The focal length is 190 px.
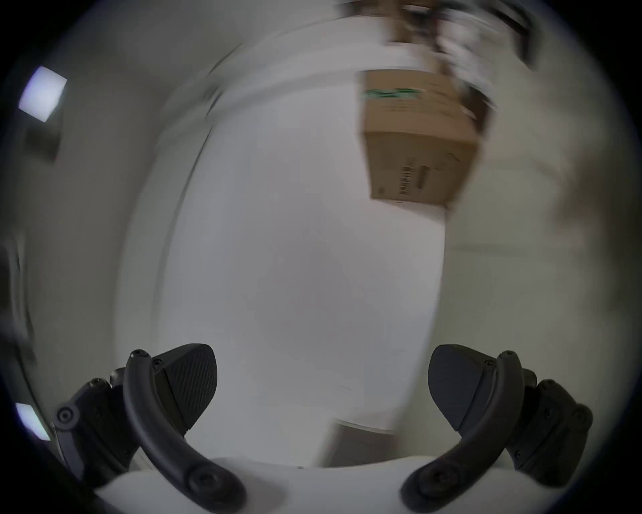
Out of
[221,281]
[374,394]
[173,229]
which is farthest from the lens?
[173,229]

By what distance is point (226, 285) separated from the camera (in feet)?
4.58

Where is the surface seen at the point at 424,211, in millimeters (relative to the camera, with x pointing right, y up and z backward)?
(653, 292, -1073)

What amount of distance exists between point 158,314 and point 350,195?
247.9cm

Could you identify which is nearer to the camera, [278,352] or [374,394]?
[374,394]

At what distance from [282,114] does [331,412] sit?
2.64m

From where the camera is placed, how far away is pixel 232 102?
6.511ft

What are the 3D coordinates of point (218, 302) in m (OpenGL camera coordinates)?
(-0.841, -0.362, -1.394)

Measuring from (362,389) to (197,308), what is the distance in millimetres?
1512

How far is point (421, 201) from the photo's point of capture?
104.4cm

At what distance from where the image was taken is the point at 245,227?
1432 millimetres

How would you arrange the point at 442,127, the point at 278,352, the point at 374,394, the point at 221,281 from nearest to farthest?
1. the point at 442,127
2. the point at 374,394
3. the point at 278,352
4. the point at 221,281

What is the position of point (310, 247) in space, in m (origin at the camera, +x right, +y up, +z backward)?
(-0.073, 0.071, -1.246)

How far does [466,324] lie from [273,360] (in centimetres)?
118.7

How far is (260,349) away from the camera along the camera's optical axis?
1.23m

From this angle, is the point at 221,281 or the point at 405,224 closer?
the point at 405,224

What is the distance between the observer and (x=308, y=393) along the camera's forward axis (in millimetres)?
1080

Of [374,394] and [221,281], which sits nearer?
[374,394]

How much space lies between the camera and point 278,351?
1.19m

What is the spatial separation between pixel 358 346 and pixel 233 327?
3.102 feet

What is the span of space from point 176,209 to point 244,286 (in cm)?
153.9

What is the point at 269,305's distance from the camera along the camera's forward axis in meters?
1.26

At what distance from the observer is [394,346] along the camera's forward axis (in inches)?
39.25
